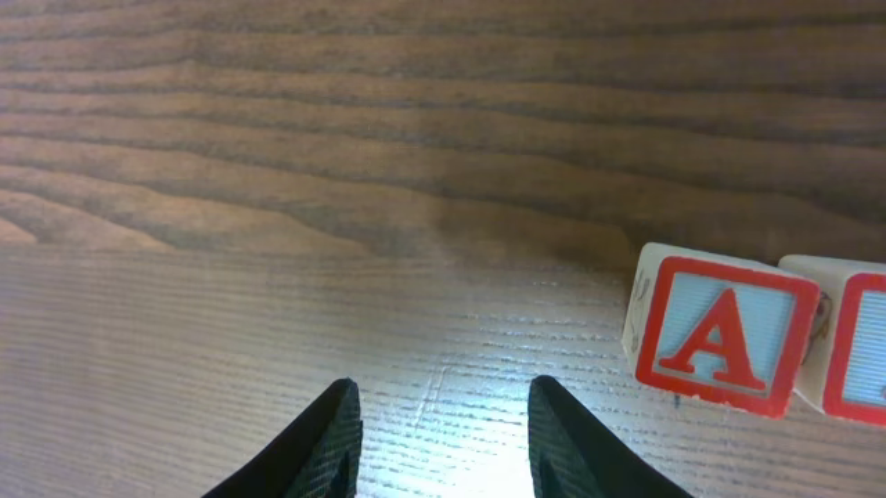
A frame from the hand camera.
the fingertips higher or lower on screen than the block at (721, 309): Lower.
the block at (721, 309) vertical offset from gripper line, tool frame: Up: 0.021 m.
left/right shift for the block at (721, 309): Right: 0.059 m.
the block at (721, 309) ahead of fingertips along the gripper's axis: 0.007 m.
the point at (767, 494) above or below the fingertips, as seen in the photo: Below.
